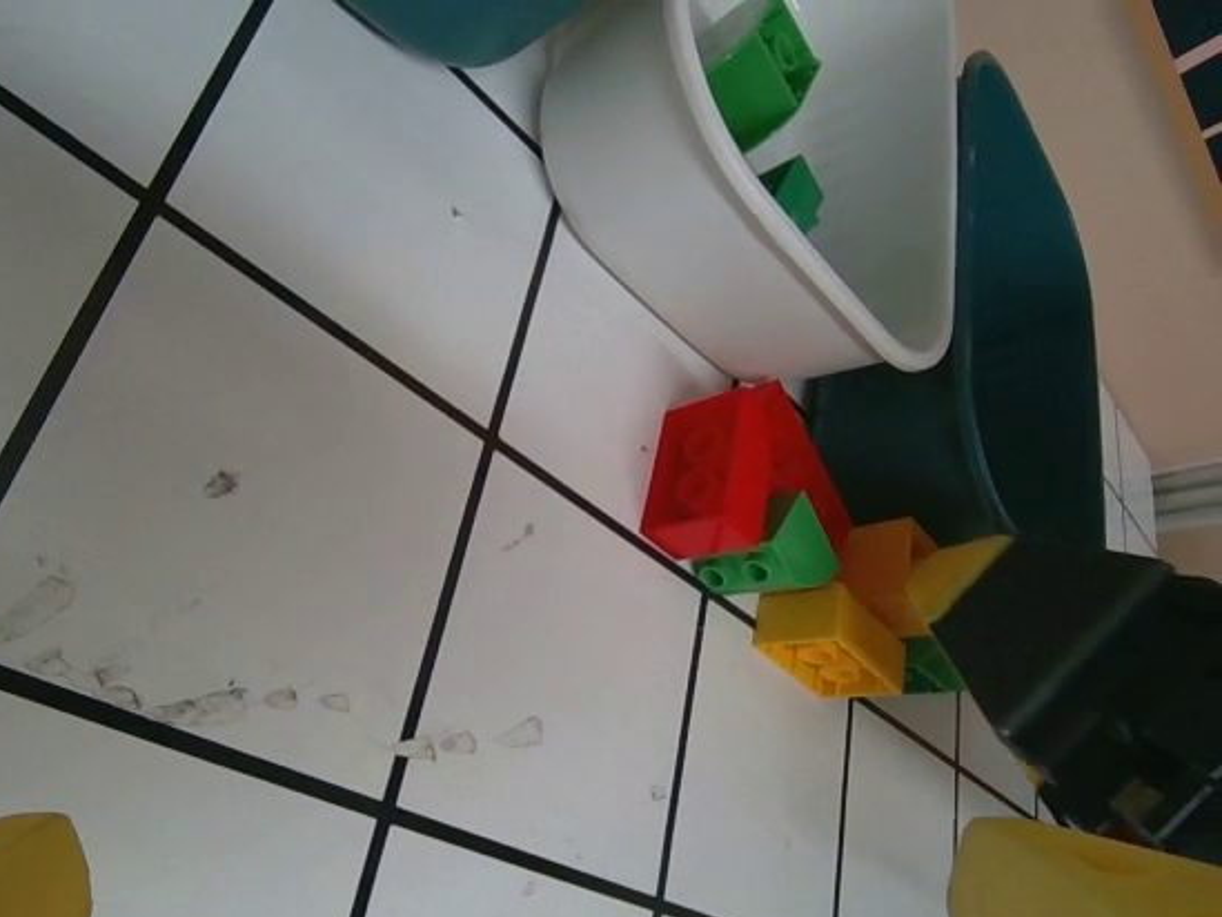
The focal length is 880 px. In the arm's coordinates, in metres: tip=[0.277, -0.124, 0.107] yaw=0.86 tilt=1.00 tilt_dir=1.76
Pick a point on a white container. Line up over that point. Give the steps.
White container: at (733, 245)
Spot straight below the gripper: (149, 820)
Error right in the picture ≈ 0.128 m
Error up in the picture ≈ 0.154 m
Picture right, in the arm's axes = (cos(yaw), sin(yaw)) = (cos(0.86), sin(0.86)) = (0.652, 0.758)
Picture up, in the arm's axes = (-sin(yaw), cos(yaw)) = (-0.758, 0.652)
Move = error right × picture right + error up × picture up = 0.128 × (0.652, 0.758) + 0.154 × (-0.758, 0.652) = (-0.033, 0.197) m
New position = tip + move = (0.277, -0.124) + (-0.033, 0.197) = (0.244, 0.073) m
Length of the move = √((-0.033)² + 0.197²) = 0.200 m
Already lined up (within 0.02 m)? 0.200 ≥ 0.02, so no
